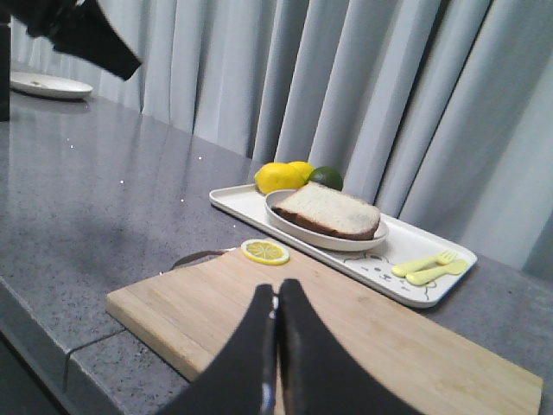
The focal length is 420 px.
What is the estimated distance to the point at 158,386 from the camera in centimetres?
30.5

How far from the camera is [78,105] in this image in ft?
3.863

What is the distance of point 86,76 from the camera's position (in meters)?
1.436

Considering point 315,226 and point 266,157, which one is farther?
point 266,157

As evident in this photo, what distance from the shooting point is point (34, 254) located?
1.423 ft

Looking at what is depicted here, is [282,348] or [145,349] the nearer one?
[282,348]

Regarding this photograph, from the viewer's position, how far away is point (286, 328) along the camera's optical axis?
0.087 m

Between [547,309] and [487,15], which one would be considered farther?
[487,15]

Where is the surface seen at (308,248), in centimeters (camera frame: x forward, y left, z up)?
(56.3, -4.6, -6.7)

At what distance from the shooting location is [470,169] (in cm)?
77.2

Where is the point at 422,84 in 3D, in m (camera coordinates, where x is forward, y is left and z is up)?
(0.774, -0.268, 0.205)

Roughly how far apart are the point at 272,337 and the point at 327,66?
2.955 ft

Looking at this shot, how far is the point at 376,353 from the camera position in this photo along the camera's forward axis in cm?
37.1

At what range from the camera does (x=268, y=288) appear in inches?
4.29

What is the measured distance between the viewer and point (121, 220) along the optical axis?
0.551 m

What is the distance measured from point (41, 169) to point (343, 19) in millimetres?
624

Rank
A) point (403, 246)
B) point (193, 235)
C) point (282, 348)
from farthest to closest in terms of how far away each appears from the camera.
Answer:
point (403, 246)
point (193, 235)
point (282, 348)

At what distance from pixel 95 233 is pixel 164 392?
261 mm

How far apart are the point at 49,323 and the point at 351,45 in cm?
70.6

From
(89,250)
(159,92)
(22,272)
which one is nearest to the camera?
(22,272)

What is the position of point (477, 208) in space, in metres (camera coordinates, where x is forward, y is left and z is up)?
(0.775, -0.368, -0.020)

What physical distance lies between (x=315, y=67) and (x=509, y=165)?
16.90 inches

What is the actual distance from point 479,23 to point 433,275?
429 mm
